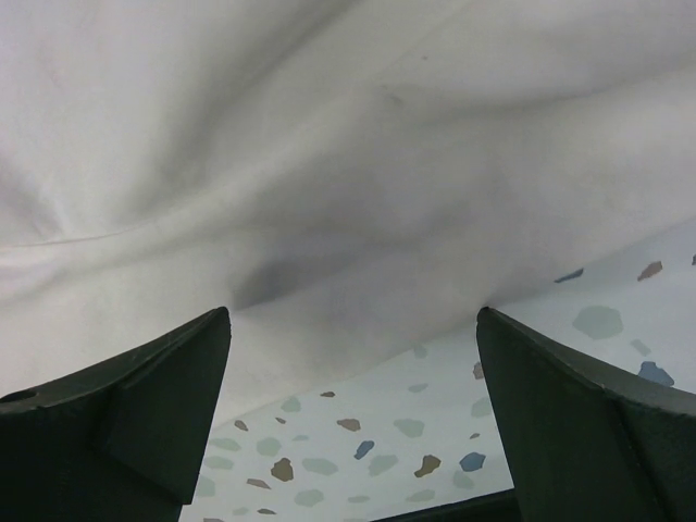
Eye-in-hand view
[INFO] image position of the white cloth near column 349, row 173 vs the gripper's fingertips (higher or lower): higher
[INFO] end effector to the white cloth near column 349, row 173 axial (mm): 25
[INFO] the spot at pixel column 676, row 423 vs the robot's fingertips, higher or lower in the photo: lower
